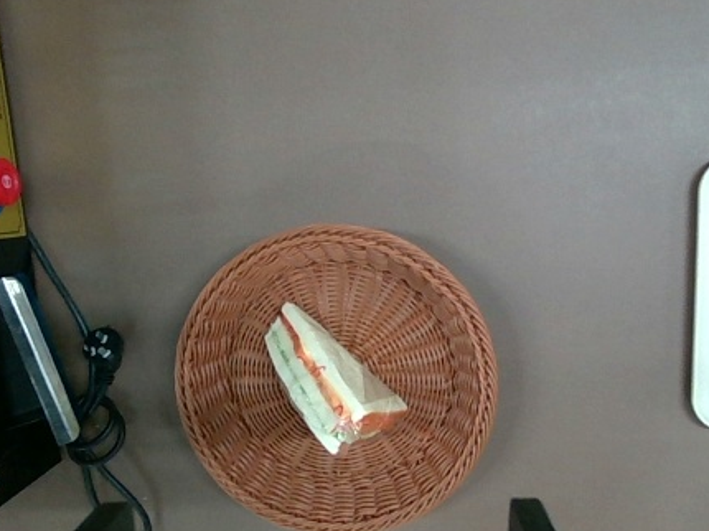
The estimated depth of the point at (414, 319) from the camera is 60.7 cm.
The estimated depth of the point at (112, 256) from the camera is 65.0 cm.
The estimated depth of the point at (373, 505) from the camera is 60.6 cm.
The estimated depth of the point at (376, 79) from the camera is 60.0 cm.
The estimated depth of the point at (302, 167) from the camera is 61.7 cm.
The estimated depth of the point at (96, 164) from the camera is 64.0 cm.
